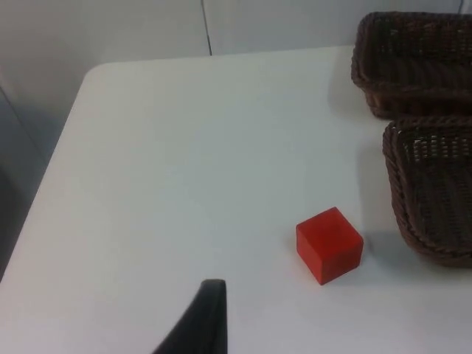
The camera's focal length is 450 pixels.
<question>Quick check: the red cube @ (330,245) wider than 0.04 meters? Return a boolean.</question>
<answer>True</answer>
